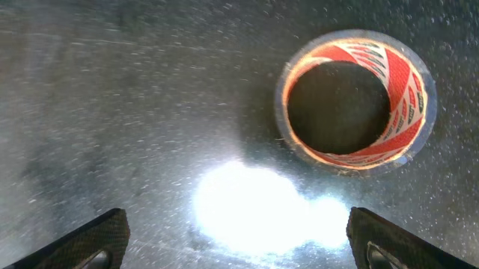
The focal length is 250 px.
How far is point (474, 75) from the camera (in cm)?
17.5
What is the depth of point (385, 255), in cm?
7.5
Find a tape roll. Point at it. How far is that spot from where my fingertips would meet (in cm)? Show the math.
Where the fingertips would meet: at (238, 212), depth ≈ 9.9 cm
Tape roll: at (368, 48), depth ≈ 15.7 cm
Ahead = object depth - fingertip depth = 15.7 - 9.9 = 5.8 cm
Right of the fingertips ≈ 8.4 cm
Down from the fingertips ≈ -8.7 cm
Straight-line distance = √(ahead² + right² + down²) = √(5.8² + 8.4² + (-8.7)²) = 13.4 cm
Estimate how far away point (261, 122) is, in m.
0.21
